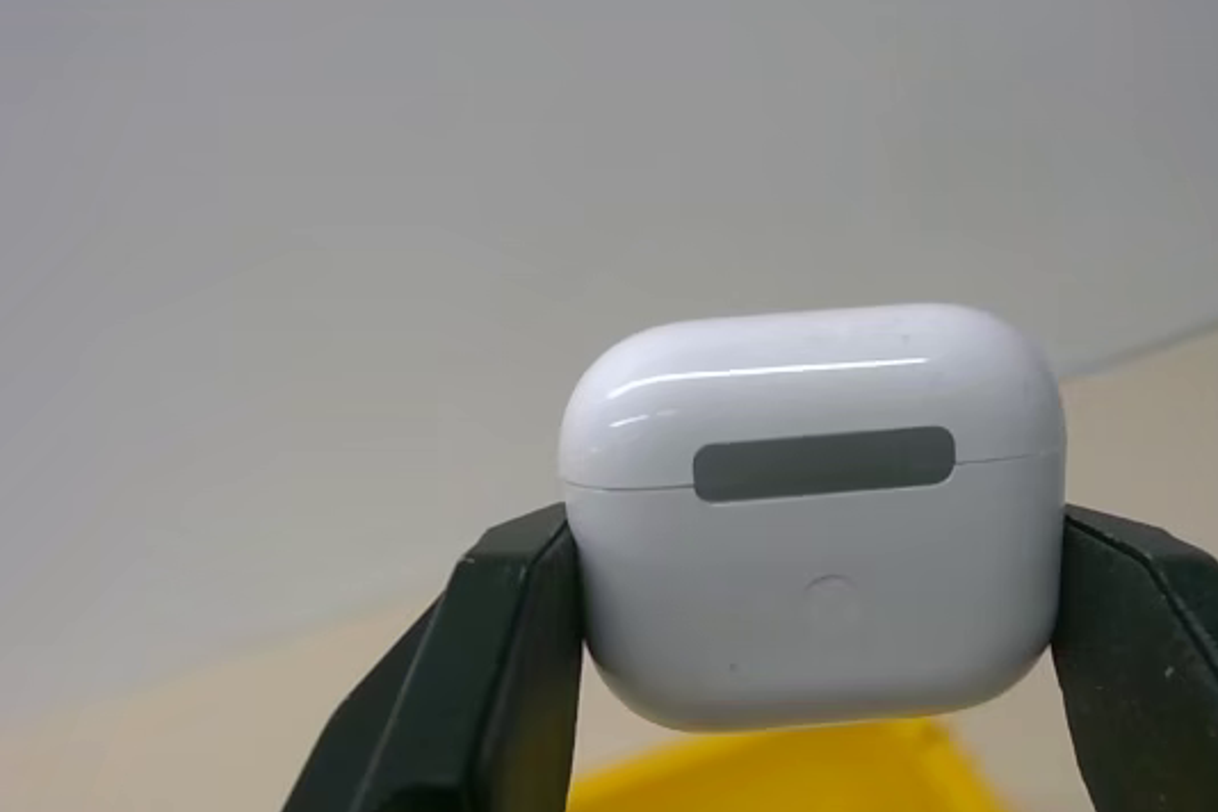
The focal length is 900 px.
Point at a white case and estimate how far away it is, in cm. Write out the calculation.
Pixel: (817, 498)
Opposite edges: (576, 536), (1060, 497)
Span in pixels = √((1060 − 576)² + (536 − 497)²) = 486 px
True span ≈ 4.8 cm
Depth = focal length × true span / span in pixels = 900 × 4.8 / 486 = 8.9 cm
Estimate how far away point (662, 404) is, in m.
0.084
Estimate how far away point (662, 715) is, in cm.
9.5
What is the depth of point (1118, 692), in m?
0.079
